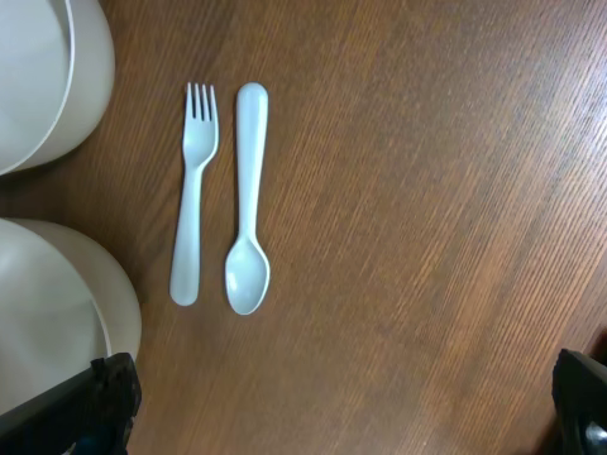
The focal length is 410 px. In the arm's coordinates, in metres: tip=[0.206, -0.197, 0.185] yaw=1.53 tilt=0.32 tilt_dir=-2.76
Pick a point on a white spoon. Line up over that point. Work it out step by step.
White spoon: at (247, 263)
Spot straight below the gripper: (374, 237)
Gap right in the image ≈ -0.090 m
Gap up in the image ≈ -0.021 m
Image right, in the arm's axes = (cos(yaw), sin(yaw)) = (cos(1.53), sin(1.53)) = (0.041, 0.999)
Image up, in the arm's axes = (-sin(yaw), cos(yaw)) = (-0.999, 0.041)
Move = gap right · image right + gap up · image up = -0.090 · (0.041, 0.999) + (-0.021) · (-0.999, 0.041) = (0.017, -0.091) m
Target = tip + move = (0.206, -0.197) + (0.017, -0.091) = (0.223, -0.288) m
Distance to move = √(0.017² + (-0.091)²) = 0.093 m
Lined up already (within 0.02 m)? 0.093 ≥ 0.02, so no
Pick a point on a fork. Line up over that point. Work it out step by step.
Fork: at (200, 143)
Spot straight below the gripper: (374, 237)
Gap right in the image ≈ -0.123 m
Gap up in the image ≈ 0.064 m
Image right, in the arm's axes = (cos(yaw), sin(yaw)) = (cos(1.53), sin(1.53)) = (0.041, 0.999)
Image up, in the arm's axes = (-sin(yaw), cos(yaw)) = (-0.999, 0.041)
Move = gap right · image right + gap up · image up = -0.123 · (0.041, 0.999) + 0.064 · (-0.999, 0.041) = (-0.069, -0.120) m
Target = tip + move = (0.206, -0.197) + (-0.069, -0.120) = (0.137, -0.317) m
Distance to move = √((-0.069)² + (-0.120)²) = 0.138 m
Lined up already (within 0.02 m)? 0.138 ≥ 0.02, so no
